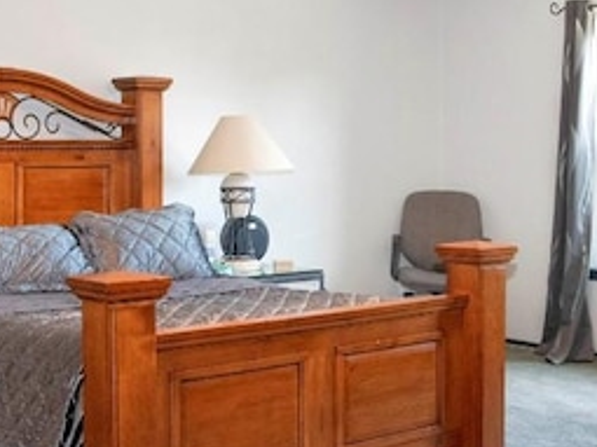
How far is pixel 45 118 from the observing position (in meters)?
5.91

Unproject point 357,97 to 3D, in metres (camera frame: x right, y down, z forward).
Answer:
(0.36, -0.77, 7.34)

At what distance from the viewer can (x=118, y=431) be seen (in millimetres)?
3352

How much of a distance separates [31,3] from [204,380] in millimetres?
2873

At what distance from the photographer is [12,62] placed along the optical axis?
5799mm

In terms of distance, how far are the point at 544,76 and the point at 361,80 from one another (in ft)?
3.61

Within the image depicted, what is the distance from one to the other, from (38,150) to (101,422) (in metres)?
2.63

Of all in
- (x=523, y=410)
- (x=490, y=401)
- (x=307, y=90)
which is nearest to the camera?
(x=490, y=401)

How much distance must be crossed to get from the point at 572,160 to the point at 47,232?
10.4 feet

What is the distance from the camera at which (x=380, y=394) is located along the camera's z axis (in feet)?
13.6

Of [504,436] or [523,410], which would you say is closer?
[504,436]

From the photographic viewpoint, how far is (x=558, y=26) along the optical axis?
7099 millimetres

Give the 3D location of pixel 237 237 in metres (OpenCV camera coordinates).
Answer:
(-0.31, 0.07, 6.15)

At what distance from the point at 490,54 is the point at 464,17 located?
319 mm

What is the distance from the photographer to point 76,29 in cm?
603

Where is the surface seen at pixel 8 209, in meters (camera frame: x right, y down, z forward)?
(-1.36, -0.07, 5.64)

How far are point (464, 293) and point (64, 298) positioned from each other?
63.6 inches

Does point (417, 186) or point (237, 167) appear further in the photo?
point (417, 186)

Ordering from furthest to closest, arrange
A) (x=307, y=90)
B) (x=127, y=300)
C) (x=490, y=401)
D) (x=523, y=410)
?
(x=307, y=90) → (x=523, y=410) → (x=490, y=401) → (x=127, y=300)

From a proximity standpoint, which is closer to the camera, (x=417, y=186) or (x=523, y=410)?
(x=523, y=410)

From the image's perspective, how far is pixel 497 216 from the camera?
24.6 feet

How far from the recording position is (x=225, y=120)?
611cm

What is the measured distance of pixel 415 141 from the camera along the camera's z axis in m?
7.68
